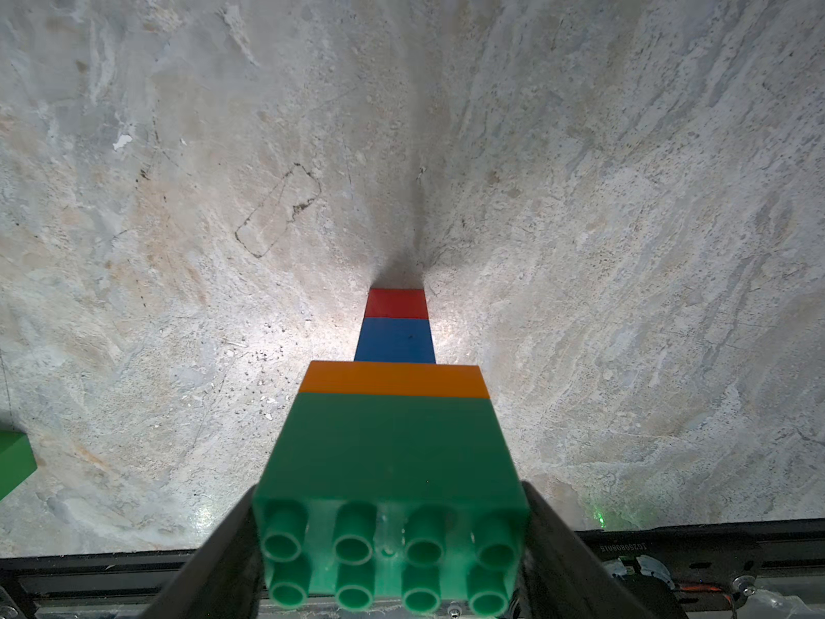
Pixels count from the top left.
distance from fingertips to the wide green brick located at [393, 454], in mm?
17 mm
